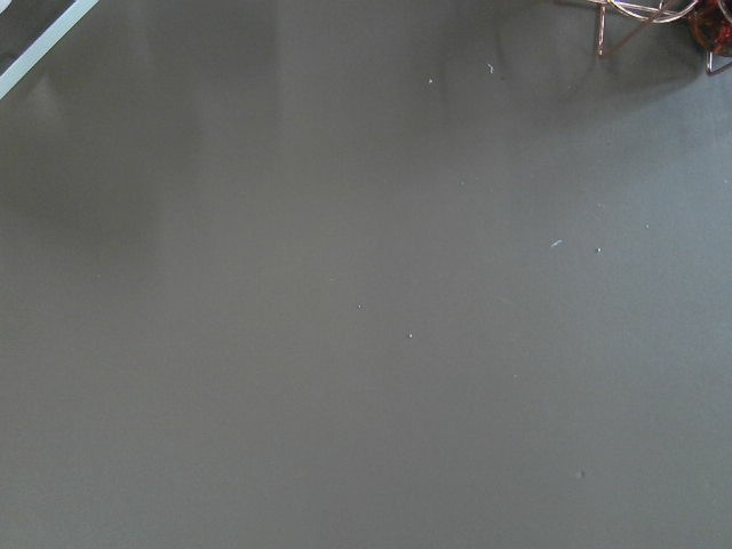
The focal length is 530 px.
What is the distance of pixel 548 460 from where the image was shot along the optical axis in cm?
38.4

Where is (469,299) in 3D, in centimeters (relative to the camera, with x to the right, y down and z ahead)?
(7.4, 1.5, 38.3)

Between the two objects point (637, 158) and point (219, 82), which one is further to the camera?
point (637, 158)

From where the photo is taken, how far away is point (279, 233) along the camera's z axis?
0.37 m

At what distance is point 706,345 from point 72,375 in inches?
17.89

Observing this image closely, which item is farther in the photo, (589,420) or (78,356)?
(589,420)

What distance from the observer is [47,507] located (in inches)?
13.76

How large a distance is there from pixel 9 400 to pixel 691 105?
531 millimetres

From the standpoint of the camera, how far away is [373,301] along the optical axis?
0.38 metres

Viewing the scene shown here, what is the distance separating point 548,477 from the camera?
0.38 meters

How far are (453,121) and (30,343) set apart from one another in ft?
1.08

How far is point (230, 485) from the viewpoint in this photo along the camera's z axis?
36.2 cm

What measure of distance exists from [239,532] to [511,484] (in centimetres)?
19.3

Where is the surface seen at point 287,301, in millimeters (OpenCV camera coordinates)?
(-55, 17, 370)

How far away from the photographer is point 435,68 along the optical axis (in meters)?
0.39

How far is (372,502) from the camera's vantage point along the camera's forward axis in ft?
1.22

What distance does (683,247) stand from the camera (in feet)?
1.31

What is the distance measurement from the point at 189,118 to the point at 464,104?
196 millimetres

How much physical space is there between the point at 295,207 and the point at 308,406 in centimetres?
13.9

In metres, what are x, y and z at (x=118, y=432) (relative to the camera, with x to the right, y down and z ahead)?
(-0.166, 0.104, 0.356)
